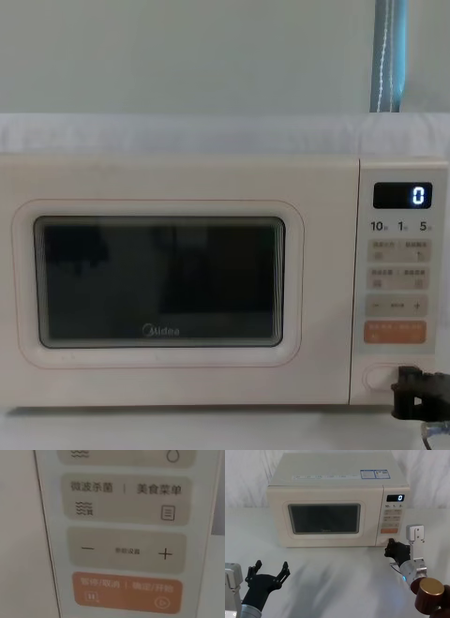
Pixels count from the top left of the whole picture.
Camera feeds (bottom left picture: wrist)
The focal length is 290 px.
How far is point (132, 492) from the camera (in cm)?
12.8
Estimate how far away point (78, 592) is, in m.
0.161
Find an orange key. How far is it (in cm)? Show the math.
Location: (125, 592)
Edges: (73, 588), (181, 597)
Apparent size = √((181 - 73)² + (597 - 588)²) = 108 px
Physical size ≈ 5.8 cm
Depth = focal length · physical size / apparent size = 290 · 5.8 / 108 = 15.6 cm
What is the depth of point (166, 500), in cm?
12.7
